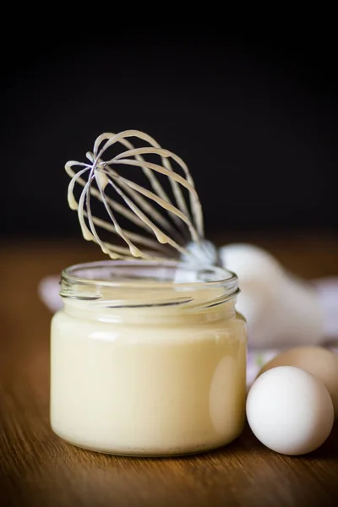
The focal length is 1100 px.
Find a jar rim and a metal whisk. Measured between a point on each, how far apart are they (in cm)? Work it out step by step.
Jar rim: at (144, 278), depth: about 55.3 cm
Metal whisk: at (139, 201), depth: about 54.8 cm
Gap in the image plane: about 3.8 cm
Depth gap = 55.3 - 54.8 = 0.5 cm
Distance = sqrt(gap in the image plane^2 + depth gap^2) = sqrt(3.8^2 + 0.5^2) = 3.8 cm
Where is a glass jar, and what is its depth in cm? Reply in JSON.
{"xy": [147, 358], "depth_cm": 47.1}
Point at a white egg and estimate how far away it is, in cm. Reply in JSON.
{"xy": [290, 411], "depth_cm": 47.3}
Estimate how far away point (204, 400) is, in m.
0.481
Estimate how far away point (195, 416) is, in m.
0.479
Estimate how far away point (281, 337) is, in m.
0.662
